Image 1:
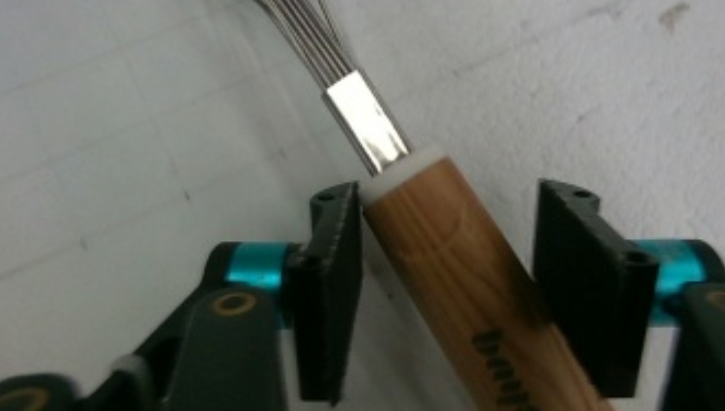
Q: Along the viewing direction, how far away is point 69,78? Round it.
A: 5 inches
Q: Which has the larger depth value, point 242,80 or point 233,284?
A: point 242,80
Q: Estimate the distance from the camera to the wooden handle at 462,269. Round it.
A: 4 inches
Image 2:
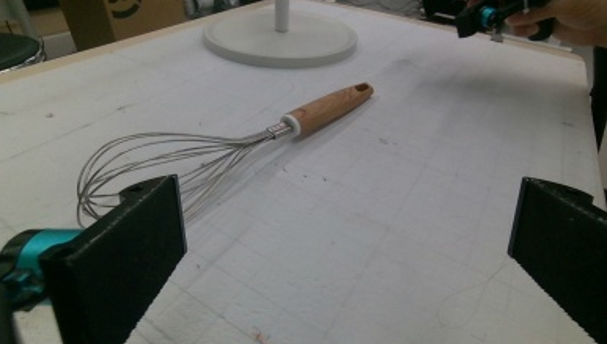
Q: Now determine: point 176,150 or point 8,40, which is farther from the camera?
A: point 8,40
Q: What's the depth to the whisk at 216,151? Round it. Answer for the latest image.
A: 10 inches
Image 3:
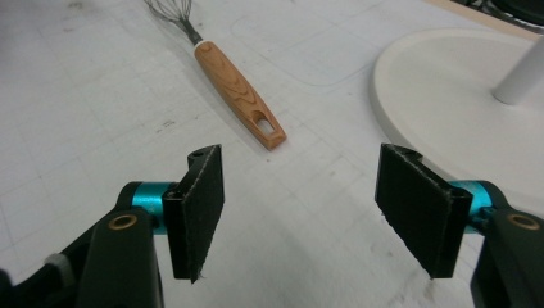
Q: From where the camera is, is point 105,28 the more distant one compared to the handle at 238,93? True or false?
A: true
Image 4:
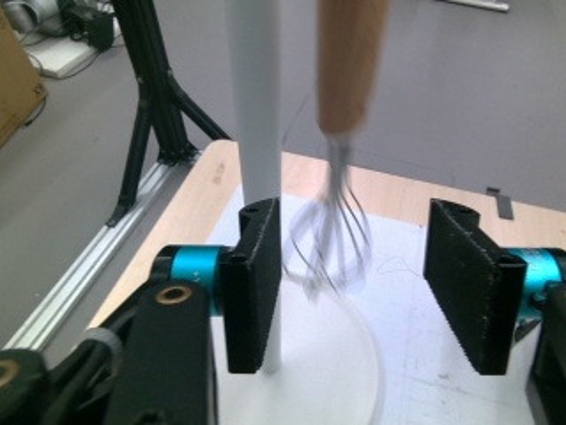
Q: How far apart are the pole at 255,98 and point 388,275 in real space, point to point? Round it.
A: 14 inches
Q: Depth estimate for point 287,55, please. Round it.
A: 76 inches
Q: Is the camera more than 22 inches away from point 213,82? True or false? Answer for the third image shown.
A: false
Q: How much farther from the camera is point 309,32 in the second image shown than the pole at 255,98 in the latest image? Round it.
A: 13 inches
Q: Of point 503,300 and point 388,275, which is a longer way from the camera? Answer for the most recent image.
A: point 388,275
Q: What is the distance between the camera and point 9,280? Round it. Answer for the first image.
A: 4 inches
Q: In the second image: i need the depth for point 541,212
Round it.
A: 3 inches
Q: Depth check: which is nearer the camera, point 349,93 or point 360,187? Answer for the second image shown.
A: point 360,187
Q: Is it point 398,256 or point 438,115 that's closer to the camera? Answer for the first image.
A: point 398,256
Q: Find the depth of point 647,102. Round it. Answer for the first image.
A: 5 inches
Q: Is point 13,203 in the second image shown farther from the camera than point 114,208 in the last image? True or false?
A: false
